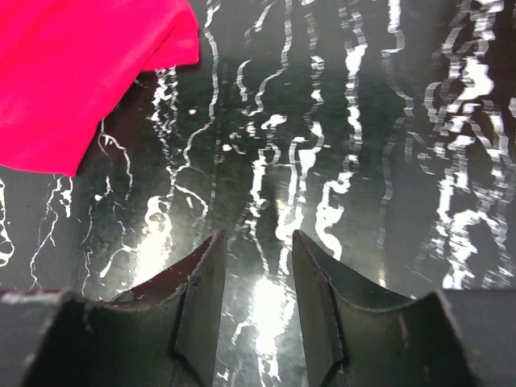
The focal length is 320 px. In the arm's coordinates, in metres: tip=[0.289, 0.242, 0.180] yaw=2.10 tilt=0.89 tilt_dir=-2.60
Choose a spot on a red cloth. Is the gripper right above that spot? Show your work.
Red cloth: pixel (72, 54)
Where the gripper would land: (261, 219)
Offset right in the image: about -0.167 m
Offset up in the image: about 0.150 m
Image right, in the arm's axes = (cos(yaw), sin(yaw)) = (cos(2.10), sin(2.10)) = (-0.505, 0.863)
Image up, in the arm's axes = (-sin(yaw), cos(yaw)) = (-0.863, -0.505)
Move = offset right * image right + offset up * image up = -0.167 * (-0.505, 0.863) + 0.150 * (-0.863, -0.505) = (-0.045, -0.220) m
Goal = tip + move = (0.289, 0.242) + (-0.045, -0.220) = (0.244, 0.022) m
Length of the move = sqrt((-0.045)^2 + (-0.220)^2) = 0.225 m
Lined up (within 0.02 m)? 0.225 >= 0.02, so no
